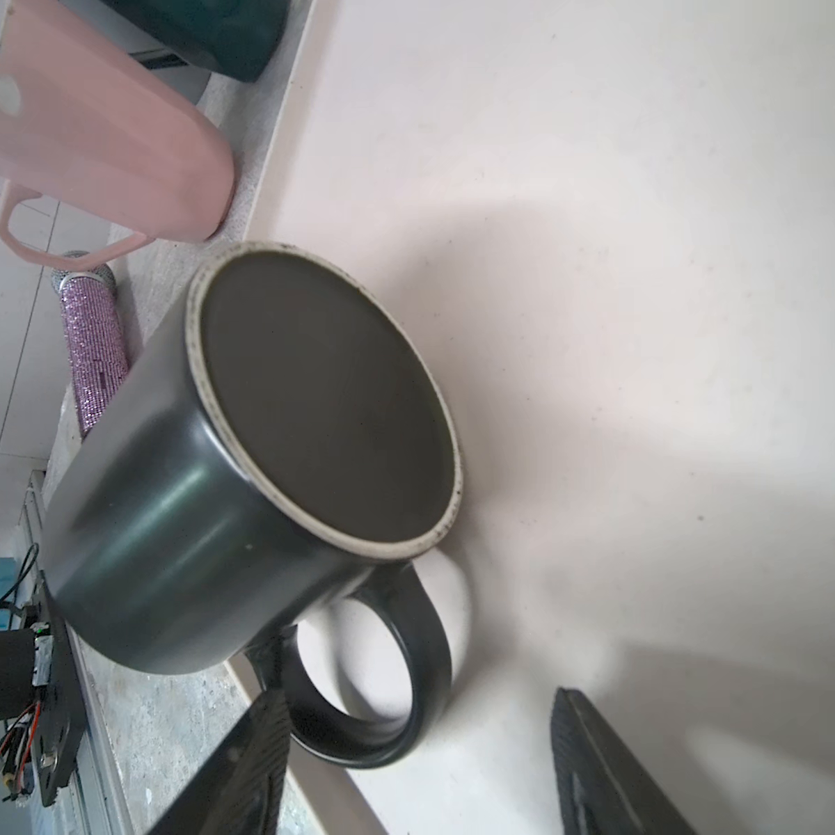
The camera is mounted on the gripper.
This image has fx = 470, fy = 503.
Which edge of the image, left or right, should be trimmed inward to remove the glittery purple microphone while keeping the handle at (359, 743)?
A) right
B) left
B) left
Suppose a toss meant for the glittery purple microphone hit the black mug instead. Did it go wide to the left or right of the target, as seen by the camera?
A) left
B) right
B) right
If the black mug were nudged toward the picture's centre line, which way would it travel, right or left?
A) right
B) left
A) right
